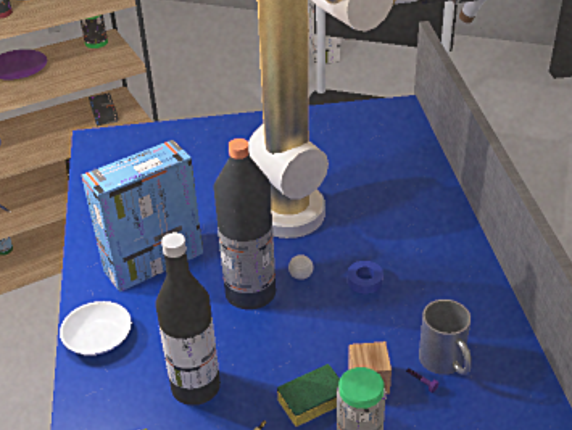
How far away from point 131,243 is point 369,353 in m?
0.45

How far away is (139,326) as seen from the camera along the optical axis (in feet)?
4.66

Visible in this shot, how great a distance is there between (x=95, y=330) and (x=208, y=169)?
18.22 inches

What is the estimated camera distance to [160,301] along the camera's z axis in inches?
46.56

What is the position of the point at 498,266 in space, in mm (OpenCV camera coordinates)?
(378, 92, 1501)

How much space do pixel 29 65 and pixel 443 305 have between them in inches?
65.63

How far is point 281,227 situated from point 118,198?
0.32m

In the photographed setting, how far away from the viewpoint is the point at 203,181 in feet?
5.63

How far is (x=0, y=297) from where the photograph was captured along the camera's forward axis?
2705mm

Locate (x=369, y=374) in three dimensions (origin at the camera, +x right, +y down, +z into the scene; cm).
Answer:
(11.3, 21.5, 114.6)

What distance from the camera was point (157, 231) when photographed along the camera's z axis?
1.46 metres

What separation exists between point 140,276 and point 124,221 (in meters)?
0.13

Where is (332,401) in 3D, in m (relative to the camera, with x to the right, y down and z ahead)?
(0.069, 0.278, 1.265)

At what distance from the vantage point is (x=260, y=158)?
151.7cm

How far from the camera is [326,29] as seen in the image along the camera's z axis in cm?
257.2

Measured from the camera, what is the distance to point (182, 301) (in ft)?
3.83

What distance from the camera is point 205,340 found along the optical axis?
4.000 feet
